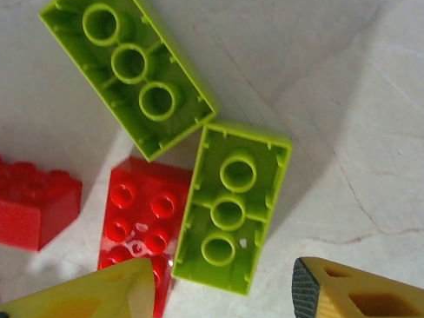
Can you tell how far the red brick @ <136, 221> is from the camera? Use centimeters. about 13 centimeters
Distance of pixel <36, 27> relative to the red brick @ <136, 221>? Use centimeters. about 9 centimeters
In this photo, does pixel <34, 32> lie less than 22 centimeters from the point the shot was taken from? yes
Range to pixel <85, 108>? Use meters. about 0.15 meters
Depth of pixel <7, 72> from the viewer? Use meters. about 0.15 meters
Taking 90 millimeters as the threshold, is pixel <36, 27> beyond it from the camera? yes
